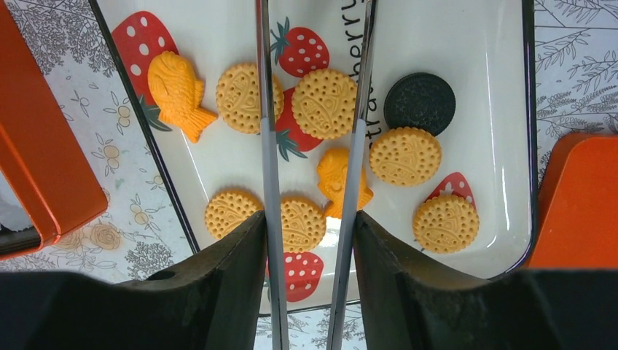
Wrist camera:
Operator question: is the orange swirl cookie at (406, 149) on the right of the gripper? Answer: Yes
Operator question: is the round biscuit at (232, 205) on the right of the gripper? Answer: No
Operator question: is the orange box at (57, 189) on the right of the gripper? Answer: No
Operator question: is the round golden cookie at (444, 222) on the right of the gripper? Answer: Yes
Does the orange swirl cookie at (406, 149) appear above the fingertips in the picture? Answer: Yes
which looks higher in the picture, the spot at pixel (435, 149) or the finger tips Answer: The spot at pixel (435, 149)
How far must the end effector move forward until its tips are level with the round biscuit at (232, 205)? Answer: Roughly 6.0 centimeters
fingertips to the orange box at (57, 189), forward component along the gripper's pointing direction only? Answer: Roughly 5.7 centimeters
